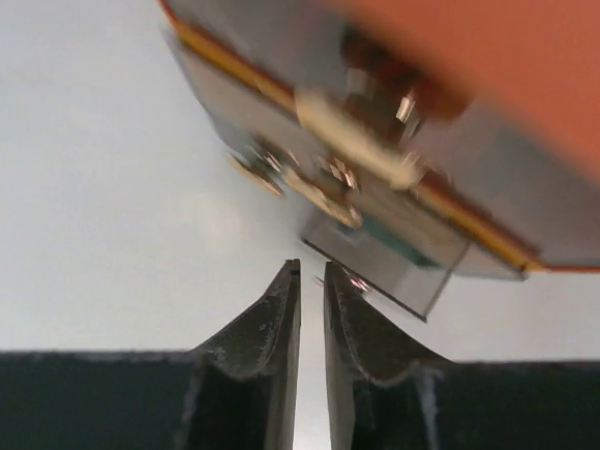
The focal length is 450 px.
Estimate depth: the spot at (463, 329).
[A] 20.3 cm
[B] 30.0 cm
[B]
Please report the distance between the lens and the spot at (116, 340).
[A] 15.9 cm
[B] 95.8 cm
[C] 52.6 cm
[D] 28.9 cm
[D]
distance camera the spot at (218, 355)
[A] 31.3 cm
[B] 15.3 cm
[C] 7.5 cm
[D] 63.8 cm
[C]
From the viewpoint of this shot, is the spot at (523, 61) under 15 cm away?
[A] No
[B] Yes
[B]
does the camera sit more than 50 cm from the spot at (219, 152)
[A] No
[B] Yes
[A]
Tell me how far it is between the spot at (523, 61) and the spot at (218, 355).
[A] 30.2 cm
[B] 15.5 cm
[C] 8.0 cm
[C]
